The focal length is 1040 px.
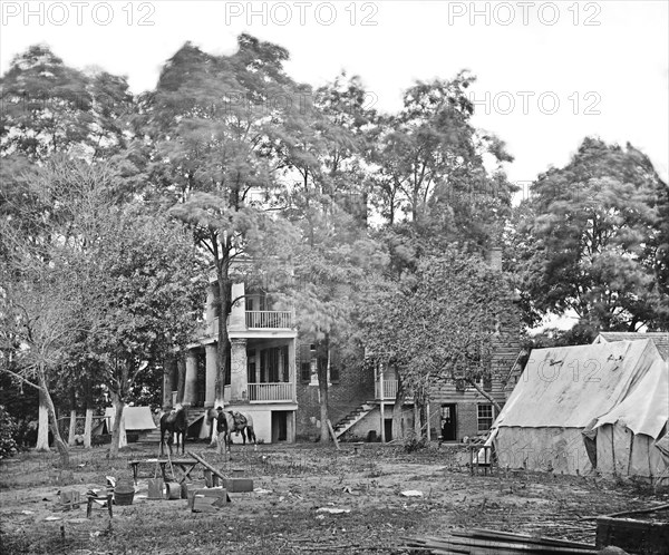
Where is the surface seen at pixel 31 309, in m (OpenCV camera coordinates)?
(-7.62, 0.80, 26.23)

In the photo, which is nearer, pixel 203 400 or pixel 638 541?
pixel 638 541

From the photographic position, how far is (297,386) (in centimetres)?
4600

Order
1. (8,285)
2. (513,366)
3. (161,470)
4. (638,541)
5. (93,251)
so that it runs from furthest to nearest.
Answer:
(513,366)
(93,251)
(8,285)
(161,470)
(638,541)

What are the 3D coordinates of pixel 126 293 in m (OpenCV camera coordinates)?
(-6.65, 0.52, 33.31)

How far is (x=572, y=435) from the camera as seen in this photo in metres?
24.7

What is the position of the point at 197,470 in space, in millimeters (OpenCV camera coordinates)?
(-3309, 4686, 25250)

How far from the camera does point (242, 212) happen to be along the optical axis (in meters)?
38.2

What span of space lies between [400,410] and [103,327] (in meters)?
15.3

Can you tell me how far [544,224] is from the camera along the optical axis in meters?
39.0

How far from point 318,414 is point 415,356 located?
1289 centimetres

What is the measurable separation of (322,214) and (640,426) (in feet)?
66.4

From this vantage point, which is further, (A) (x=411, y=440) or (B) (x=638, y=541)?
(A) (x=411, y=440)

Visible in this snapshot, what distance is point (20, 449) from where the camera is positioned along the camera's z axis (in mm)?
36094

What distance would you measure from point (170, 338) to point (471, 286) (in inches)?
406

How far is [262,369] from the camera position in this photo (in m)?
49.0

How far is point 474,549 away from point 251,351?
126ft

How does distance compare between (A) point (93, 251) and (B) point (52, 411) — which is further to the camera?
(A) point (93, 251)

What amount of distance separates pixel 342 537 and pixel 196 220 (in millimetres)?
24751

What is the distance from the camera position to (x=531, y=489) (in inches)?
818

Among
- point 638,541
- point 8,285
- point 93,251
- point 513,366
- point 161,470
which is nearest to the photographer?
point 638,541

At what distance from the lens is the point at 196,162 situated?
38.6 metres

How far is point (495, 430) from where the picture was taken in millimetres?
27578
